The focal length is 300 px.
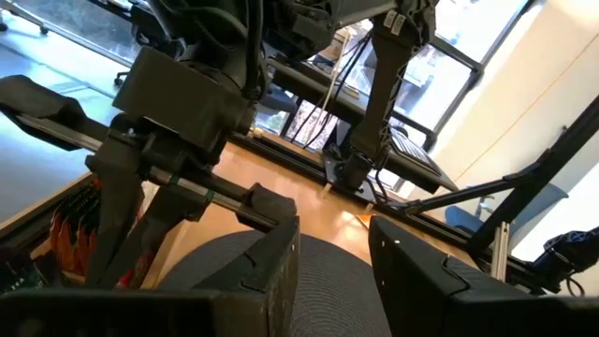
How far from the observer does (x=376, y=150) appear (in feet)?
2.07

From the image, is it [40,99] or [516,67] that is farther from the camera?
[516,67]

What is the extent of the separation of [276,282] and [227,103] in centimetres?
12.0

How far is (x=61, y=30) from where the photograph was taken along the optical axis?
9.292 ft

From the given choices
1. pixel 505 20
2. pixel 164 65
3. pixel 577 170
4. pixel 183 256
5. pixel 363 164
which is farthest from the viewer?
pixel 505 20

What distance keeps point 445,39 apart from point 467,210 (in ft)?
5.84

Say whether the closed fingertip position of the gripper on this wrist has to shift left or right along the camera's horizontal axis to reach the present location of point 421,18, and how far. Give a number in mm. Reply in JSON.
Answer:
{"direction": "right", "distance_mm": 160}

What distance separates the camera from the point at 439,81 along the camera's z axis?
129.24 inches

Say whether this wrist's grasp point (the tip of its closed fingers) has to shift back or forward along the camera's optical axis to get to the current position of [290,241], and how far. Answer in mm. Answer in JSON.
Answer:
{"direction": "back", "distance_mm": 27}

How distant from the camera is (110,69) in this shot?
9.018ft

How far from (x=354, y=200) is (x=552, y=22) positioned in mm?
3042

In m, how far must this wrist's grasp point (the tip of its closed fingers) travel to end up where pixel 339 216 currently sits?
0.48

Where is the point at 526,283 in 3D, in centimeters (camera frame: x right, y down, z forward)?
(57.7, 28.7, 77.1)

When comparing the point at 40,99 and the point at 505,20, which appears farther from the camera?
the point at 505,20

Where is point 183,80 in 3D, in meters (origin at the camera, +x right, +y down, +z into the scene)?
(-0.062, -0.048, 0.158)

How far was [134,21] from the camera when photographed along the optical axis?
1510mm

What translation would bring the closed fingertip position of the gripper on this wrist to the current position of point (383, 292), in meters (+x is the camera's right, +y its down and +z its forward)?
(0.014, 0.016, -0.021)

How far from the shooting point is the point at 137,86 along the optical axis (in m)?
0.16

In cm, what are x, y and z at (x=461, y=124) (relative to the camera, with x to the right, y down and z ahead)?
(156.7, -45.7, 295.6)

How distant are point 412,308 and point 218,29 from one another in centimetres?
19.3

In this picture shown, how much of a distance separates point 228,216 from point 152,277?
0.483 ft

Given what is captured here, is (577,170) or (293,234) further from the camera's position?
(577,170)

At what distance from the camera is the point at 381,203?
2.260ft

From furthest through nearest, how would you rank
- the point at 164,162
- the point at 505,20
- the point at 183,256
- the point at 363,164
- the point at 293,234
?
the point at 505,20 → the point at 363,164 → the point at 183,256 → the point at 164,162 → the point at 293,234

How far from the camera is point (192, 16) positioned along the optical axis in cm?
18.2

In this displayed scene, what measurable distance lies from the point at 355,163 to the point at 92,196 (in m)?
0.52

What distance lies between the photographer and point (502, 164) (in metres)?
2.77
